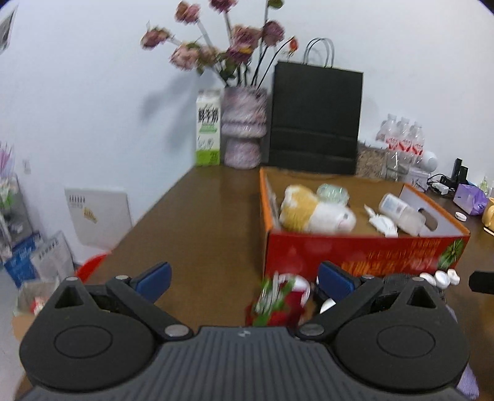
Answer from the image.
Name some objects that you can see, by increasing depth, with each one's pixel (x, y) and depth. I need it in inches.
1. red cardboard box: [441, 244]; 8.9 in
2. yellow white plush toy: [302, 210]; 13.1 in
3. white plastic bottle: [405, 217]; 13.3 in
4. pink dried flower: [244, 38]; 17.1 in
5. pink dried flower: [273, 32]; 17.4 in
6. pink dried flower: [154, 36]; 17.6 in
7. pink dried flower: [183, 57]; 17.7 in
8. pink dried flower: [239, 56]; 18.4 in
9. pink dried flower: [208, 55]; 21.1 in
10. black paper bag: [315, 117]; 23.2 in
11. green white milk carton: [208, 102]; 24.3 in
12. white plastic bottle: [418, 141]; 24.6 in
13. clear water bottle: [404, 156]; 24.8 in
14. white plastic bottle: [389, 125]; 24.9 in

